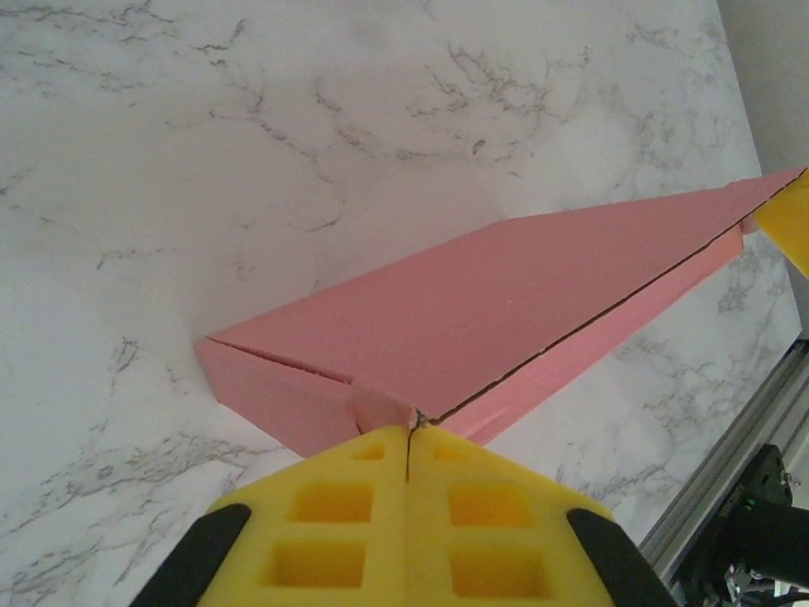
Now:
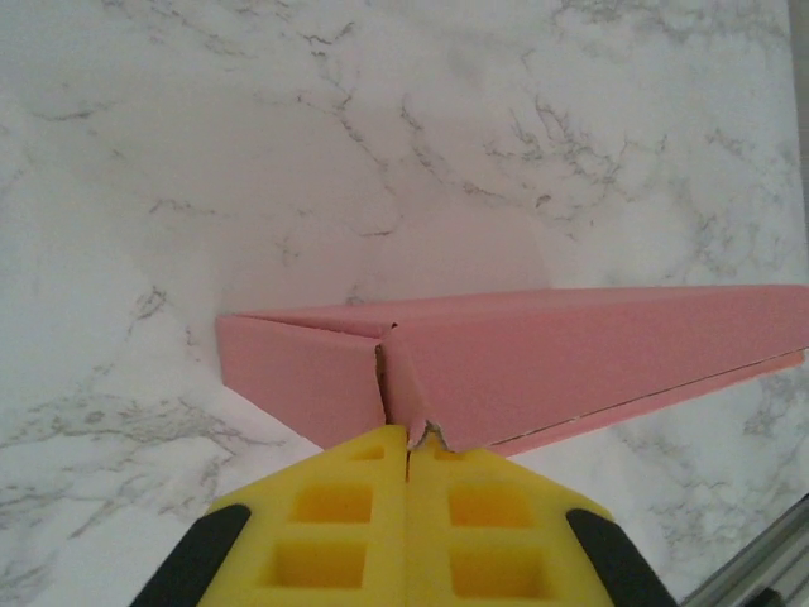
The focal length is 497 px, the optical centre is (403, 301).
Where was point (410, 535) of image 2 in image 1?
on the gripper
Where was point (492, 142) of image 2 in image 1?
[414, 102]
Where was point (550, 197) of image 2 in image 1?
[485, 141]
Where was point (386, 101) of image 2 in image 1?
[298, 92]
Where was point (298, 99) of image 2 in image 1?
[211, 114]
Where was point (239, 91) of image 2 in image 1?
[149, 124]
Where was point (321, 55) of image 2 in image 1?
[221, 62]
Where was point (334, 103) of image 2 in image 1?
[247, 108]
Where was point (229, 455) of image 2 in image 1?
[241, 470]
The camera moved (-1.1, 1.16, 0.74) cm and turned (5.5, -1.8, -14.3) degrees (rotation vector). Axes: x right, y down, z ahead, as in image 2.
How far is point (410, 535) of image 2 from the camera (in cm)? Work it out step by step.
In image 1: it moves with the camera, so can't triangulate
Estimated depth: about 5.9 cm
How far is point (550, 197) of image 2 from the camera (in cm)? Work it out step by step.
In image 1: (485, 141)
Lens distortion: small
Corrected for the turn = (485, 141) rotated by (-5.5, 1.8, 14.3) degrees = (529, 217)
Parallax in x = 529 - 550 = -21 px
Pixels from centre = 529 - 403 = 126 px
Depth = (focal length * move right - pixels from centre * move ahead) / parallax = (497 * (-1.1) - 126 * 0.74) / (-21) = (-546.7 - 93.24) / (-21) = -639.94 / (-21) = 30.5 cm
